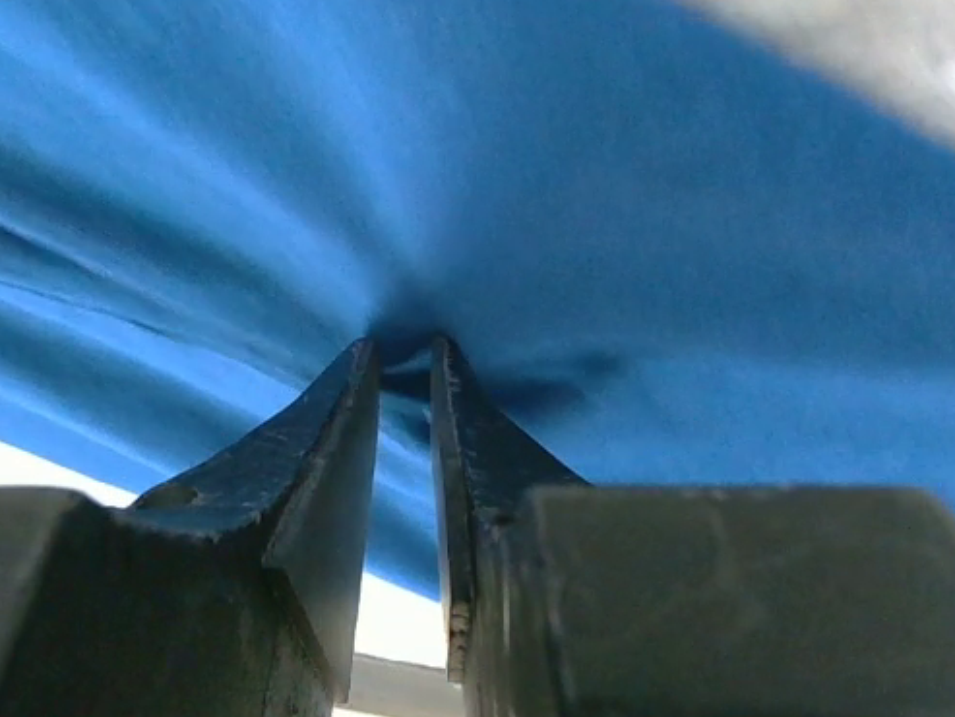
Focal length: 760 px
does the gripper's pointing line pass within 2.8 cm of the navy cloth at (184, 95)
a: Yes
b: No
b
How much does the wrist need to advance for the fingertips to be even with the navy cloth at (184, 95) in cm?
0.9 cm.
